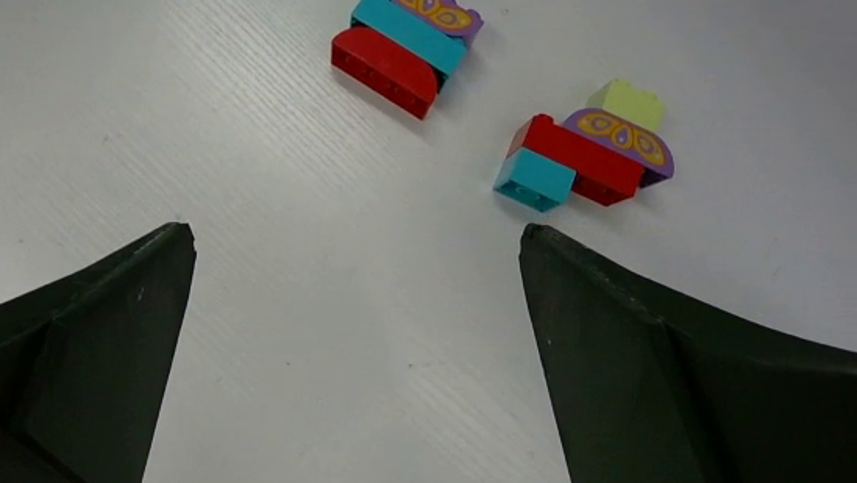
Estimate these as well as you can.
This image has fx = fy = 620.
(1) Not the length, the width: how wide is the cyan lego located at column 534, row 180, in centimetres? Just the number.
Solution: 3.5
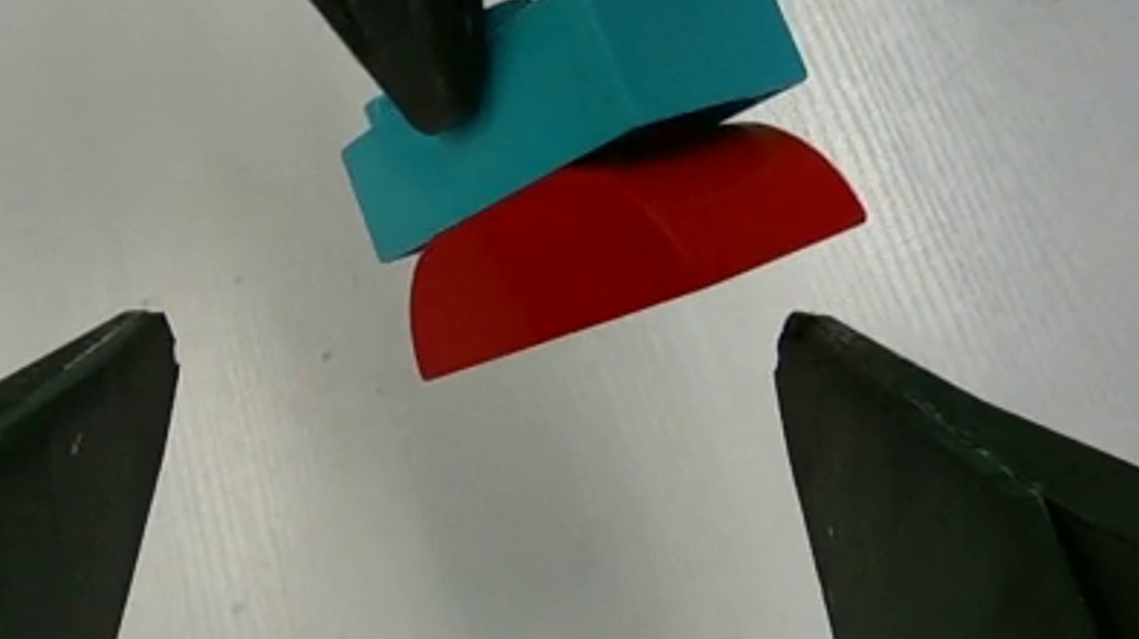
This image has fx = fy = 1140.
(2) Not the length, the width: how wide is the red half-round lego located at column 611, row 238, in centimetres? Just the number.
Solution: 1.8
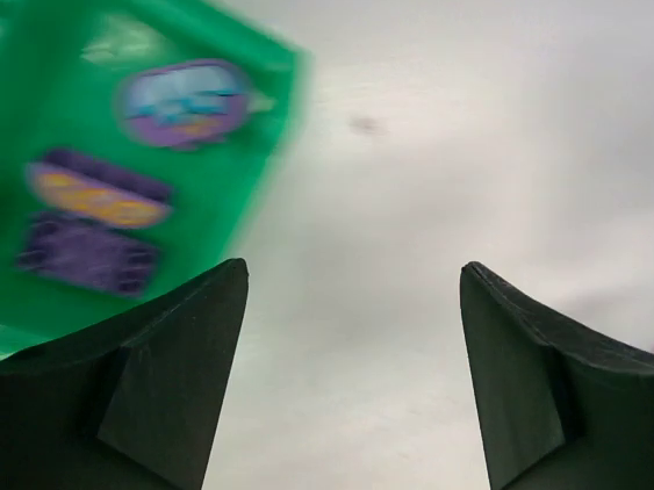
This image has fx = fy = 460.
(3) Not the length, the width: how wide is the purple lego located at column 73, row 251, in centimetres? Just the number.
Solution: 3.4
